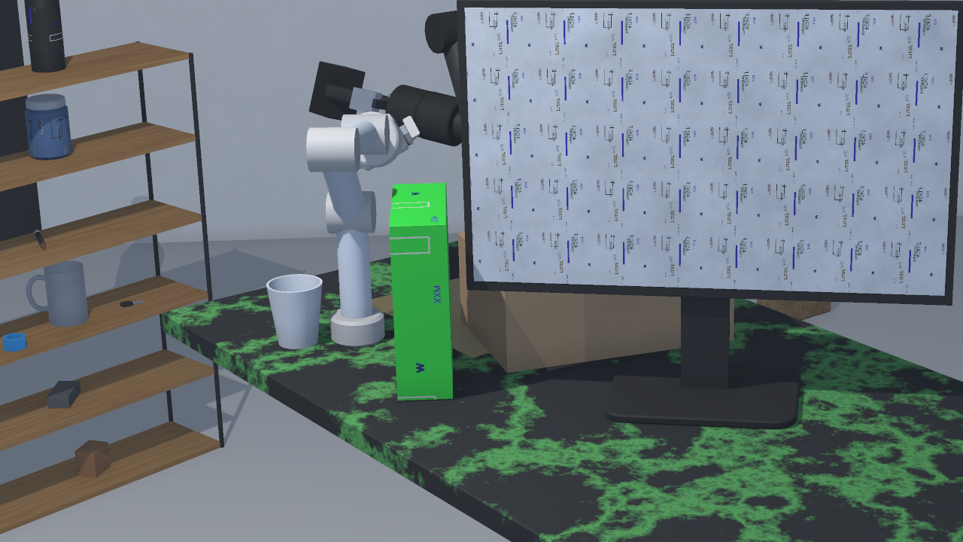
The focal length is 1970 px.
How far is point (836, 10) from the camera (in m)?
2.14
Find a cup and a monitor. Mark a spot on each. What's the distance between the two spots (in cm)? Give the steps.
Cup: at (296, 309), depth ≈ 248.5 cm
Monitor: at (712, 168), depth ≈ 222.0 cm
Difference across the image ≈ 52.0 cm
Depth difference = 248.5 - 222.0 = 26.5 cm
Straight-line distance = sqrt(difference across the image^2 + depth difference^2) = sqrt(52.0^2 + 26.5^2) = 58.4 cm
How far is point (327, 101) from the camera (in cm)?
308.1
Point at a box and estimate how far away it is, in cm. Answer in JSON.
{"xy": [335, 79], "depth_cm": 306.9}
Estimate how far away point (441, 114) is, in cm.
297.6
